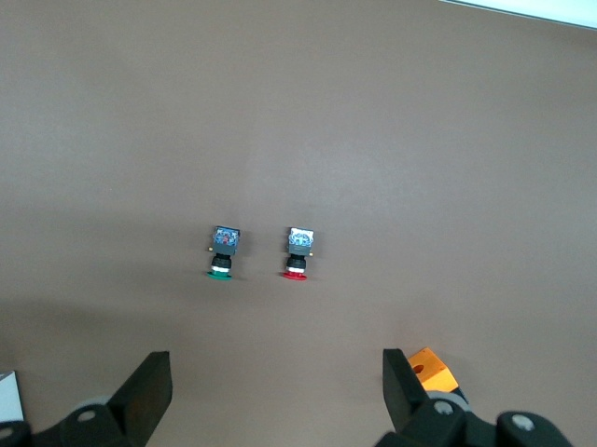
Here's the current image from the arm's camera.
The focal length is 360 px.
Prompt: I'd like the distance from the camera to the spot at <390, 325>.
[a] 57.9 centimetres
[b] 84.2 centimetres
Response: [a]

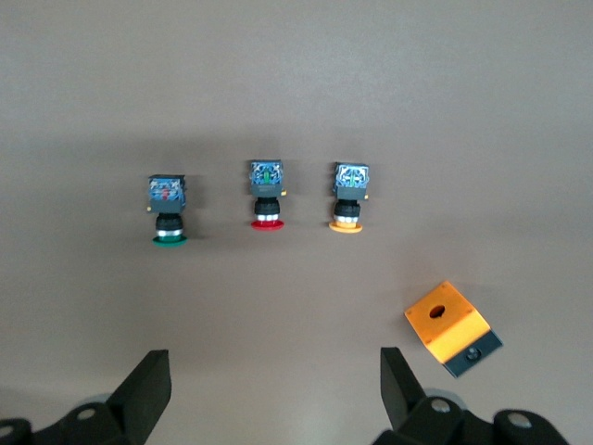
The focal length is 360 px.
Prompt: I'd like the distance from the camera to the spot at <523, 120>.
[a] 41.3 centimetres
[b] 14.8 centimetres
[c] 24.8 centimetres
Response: [a]

